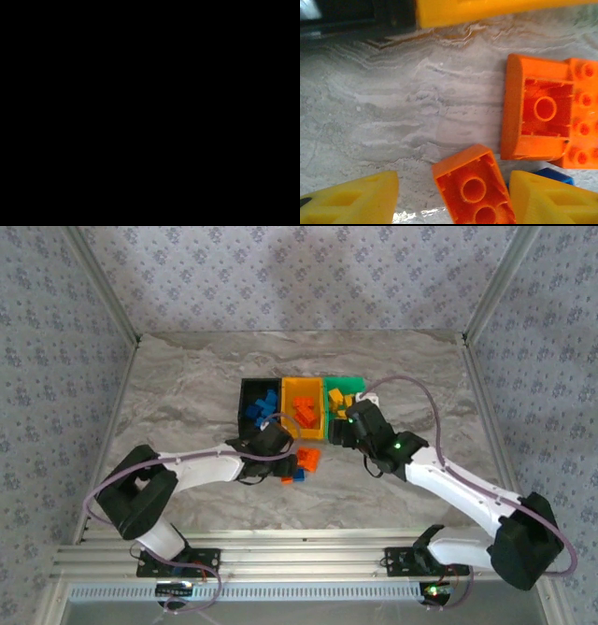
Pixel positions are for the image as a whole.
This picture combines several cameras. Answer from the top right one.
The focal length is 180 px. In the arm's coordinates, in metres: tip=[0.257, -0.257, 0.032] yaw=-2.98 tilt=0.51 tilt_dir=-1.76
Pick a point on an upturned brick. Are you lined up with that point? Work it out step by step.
Upturned brick: pixel (474, 189)
Where the gripper would land: (453, 181)
Error right in the image ≈ 0.010 m
Error up in the image ≈ -0.005 m
Image right, in the arm's axes = (cos(yaw), sin(yaw)) = (cos(-2.98), sin(-2.98)) = (-0.987, -0.161)
Image up, in the arm's axes = (-sin(yaw), cos(yaw)) = (0.161, -0.987)
Move = error right · image right + error up · image up = 0.010 · (-0.987, -0.161) + (-0.005) · (0.161, -0.987) = (-0.011, 0.003) m
Goal = tip + move = (0.257, -0.257) + (-0.011, 0.003) = (0.246, -0.254) m
Distance to move = √((-0.011)² + 0.003²) = 0.011 m
Lined up (within 0.02 m)? 0.011 < 0.02, so yes
